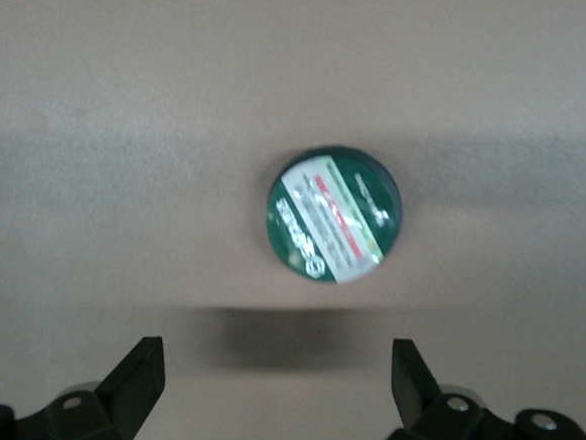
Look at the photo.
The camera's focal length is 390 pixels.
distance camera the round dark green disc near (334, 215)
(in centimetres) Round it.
15 cm.

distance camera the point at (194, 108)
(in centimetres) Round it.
16 cm.

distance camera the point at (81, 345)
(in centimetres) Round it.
18 cm.

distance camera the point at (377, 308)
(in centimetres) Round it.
17 cm.

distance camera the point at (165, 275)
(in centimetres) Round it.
17 cm.

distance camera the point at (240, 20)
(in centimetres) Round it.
16 cm.

